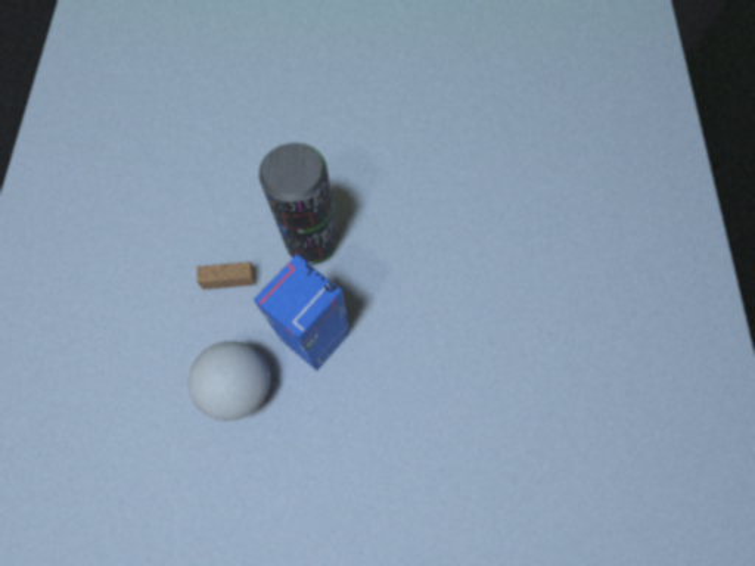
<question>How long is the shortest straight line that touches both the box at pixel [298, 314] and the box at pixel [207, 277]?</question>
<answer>about 5.7 centimeters</answer>
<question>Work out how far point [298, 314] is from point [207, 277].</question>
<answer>about 15.7 centimeters</answer>
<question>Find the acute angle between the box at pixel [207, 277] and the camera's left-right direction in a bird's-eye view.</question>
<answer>about 6°</answer>
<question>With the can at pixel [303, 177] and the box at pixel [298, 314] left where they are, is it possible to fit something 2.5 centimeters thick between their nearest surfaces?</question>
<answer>yes</answer>
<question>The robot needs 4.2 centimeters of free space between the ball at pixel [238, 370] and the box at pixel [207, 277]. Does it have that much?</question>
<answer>yes</answer>
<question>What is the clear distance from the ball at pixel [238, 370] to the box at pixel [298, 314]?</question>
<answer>about 2.2 centimeters</answer>
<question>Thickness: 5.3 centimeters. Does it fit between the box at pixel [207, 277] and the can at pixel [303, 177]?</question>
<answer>no</answer>
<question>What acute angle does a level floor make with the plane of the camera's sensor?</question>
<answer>about 21°</answer>
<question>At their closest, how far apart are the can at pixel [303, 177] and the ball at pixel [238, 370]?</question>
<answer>about 9.6 centimeters</answer>
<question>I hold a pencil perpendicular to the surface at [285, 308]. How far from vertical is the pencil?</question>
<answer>about 0°</answer>
